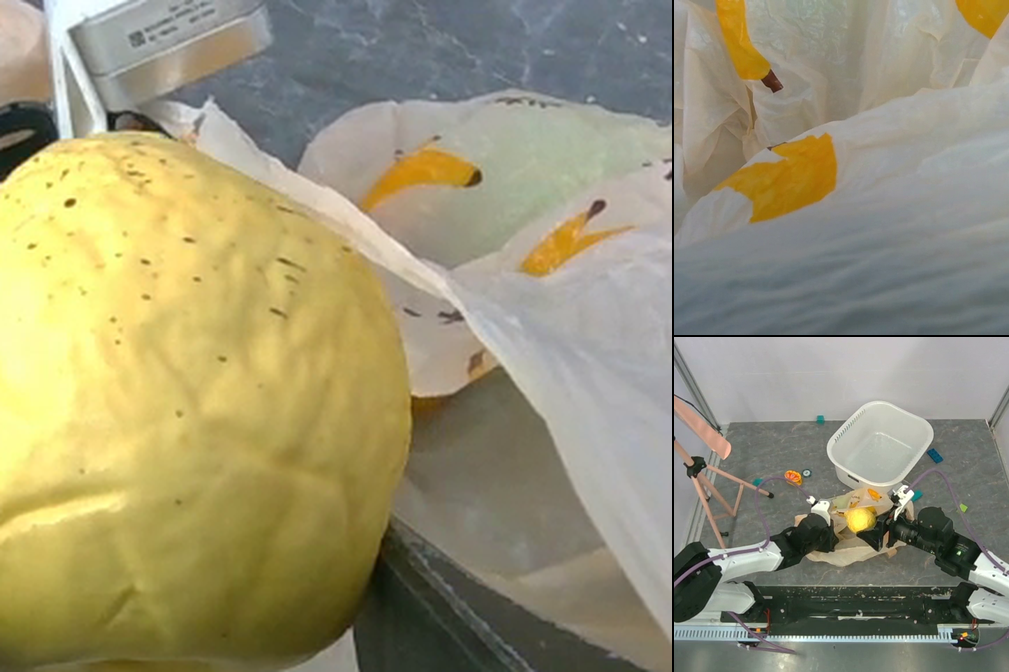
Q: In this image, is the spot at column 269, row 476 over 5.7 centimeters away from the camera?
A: Yes
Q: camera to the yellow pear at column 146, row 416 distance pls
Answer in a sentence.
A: The yellow pear at column 146, row 416 lies at roughly 10.2 centimeters from the camera.
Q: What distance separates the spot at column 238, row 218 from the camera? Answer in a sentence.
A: The spot at column 238, row 218 appears at a camera distance of 11.6 centimeters.
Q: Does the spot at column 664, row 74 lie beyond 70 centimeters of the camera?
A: No
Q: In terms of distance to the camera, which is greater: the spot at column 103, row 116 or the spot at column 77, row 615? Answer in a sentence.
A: In this photo, of the spot at column 103, row 116 and the spot at column 77, row 615, the more distant one is the spot at column 103, row 116.
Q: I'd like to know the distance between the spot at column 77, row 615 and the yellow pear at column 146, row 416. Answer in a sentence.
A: The real-world distance between the spot at column 77, row 615 and the yellow pear at column 146, row 416 is approximately 2.3 centimeters.
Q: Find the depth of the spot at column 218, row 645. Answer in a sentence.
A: The spot at column 218, row 645 lies at roughly 10.9 centimeters from the camera.
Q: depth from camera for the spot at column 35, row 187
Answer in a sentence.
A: Seen from the camera, the spot at column 35, row 187 lies at a depth of 11.5 centimeters.
